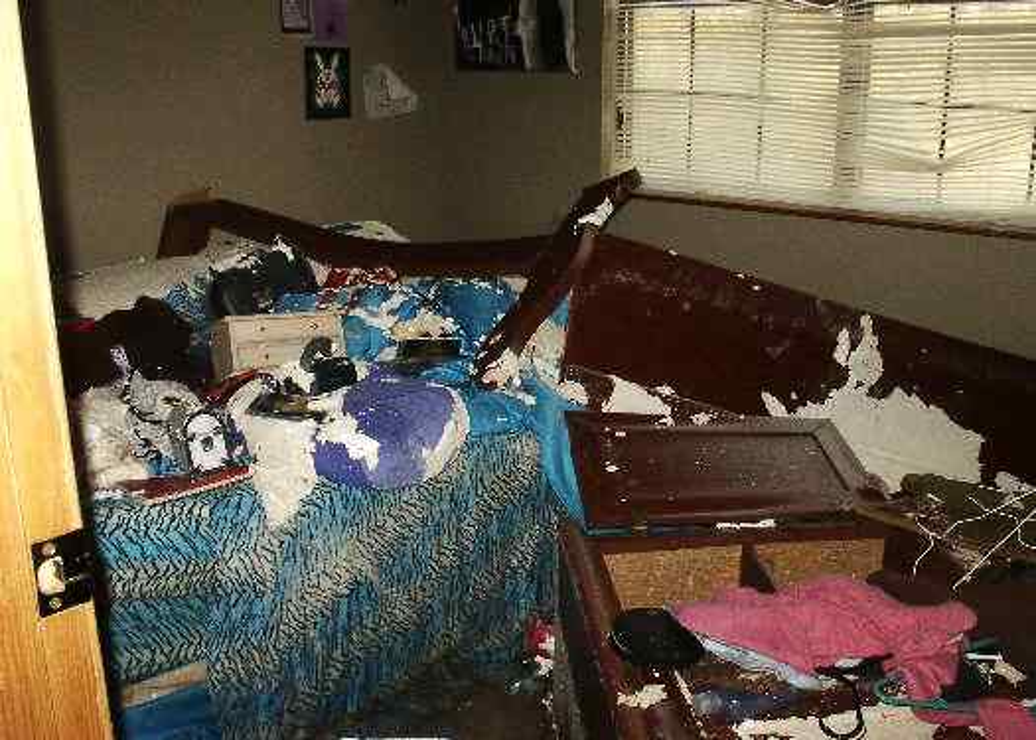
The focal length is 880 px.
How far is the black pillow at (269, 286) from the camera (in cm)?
306.6
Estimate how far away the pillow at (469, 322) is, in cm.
296.1
